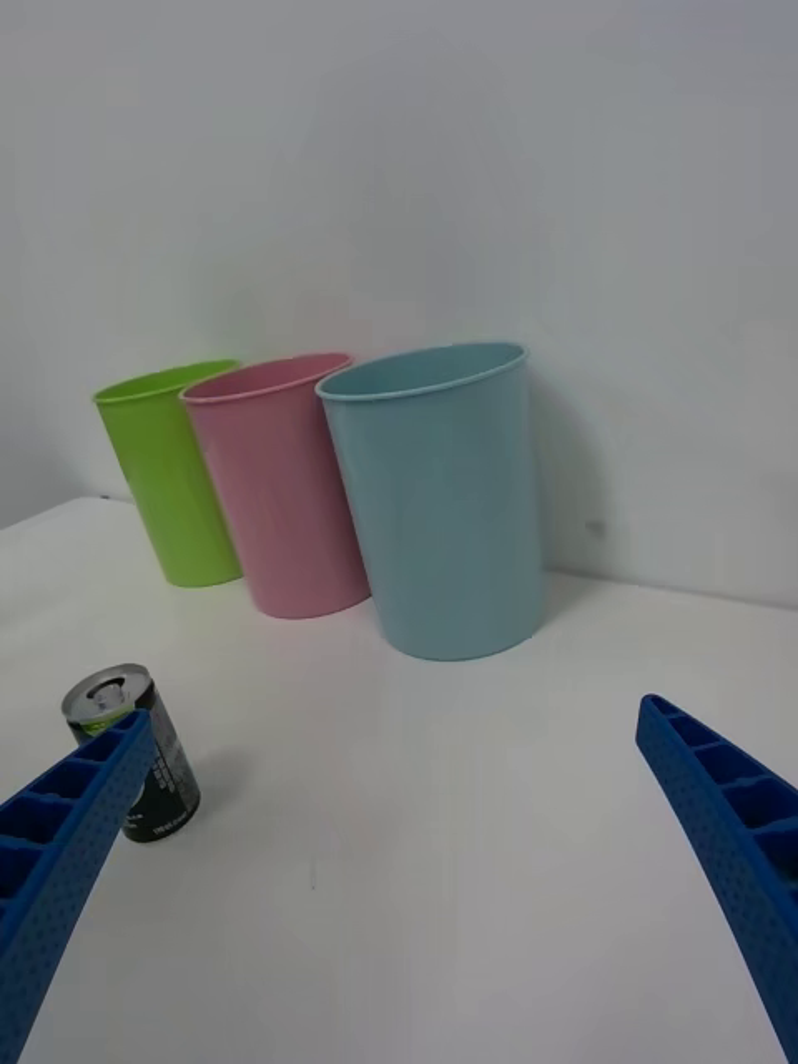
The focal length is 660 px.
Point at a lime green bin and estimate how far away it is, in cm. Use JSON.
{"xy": [153, 441], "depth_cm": 65.5}
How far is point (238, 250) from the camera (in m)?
0.675
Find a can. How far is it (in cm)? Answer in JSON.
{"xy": [170, 792], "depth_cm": 40.6}
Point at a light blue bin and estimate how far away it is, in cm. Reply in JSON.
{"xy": [439, 474], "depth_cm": 45.4}
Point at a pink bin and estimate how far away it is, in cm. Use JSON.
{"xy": [270, 453], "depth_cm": 55.6}
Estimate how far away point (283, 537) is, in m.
0.594
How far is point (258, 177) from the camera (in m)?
0.617
